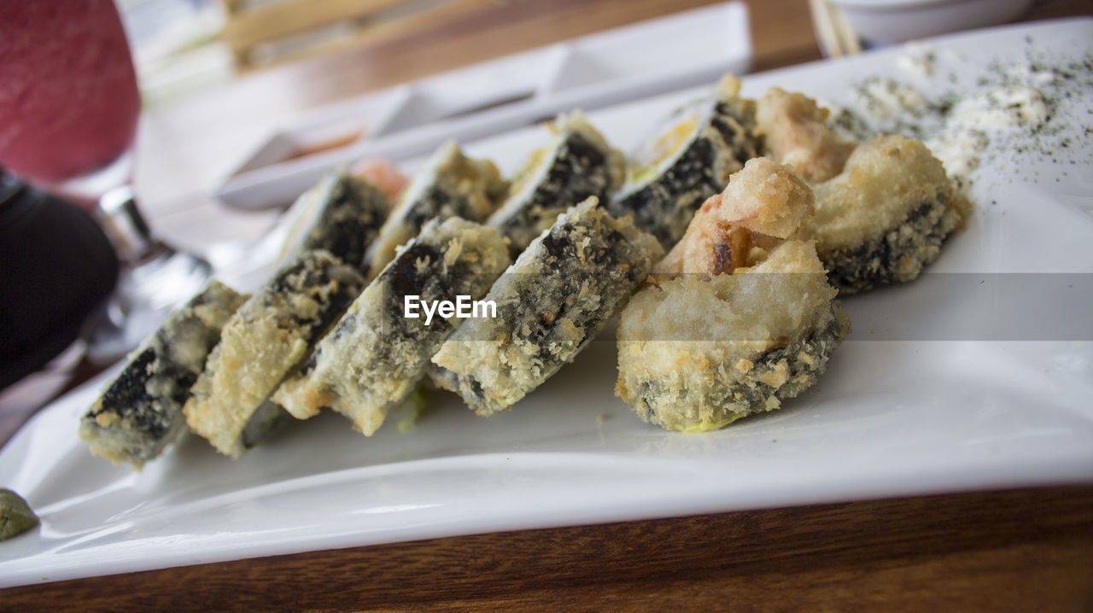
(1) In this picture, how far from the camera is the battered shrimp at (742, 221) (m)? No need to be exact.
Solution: 0.16 meters.
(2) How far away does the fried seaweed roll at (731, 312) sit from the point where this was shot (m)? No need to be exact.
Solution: 0.16 meters.
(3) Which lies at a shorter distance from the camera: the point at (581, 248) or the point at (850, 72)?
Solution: The point at (581, 248).
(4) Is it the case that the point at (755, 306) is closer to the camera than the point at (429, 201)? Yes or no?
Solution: Yes.
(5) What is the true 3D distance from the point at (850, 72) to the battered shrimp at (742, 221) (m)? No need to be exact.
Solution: 0.10 meters.
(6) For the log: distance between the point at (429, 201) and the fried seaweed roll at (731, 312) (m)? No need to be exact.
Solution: 0.09 meters.
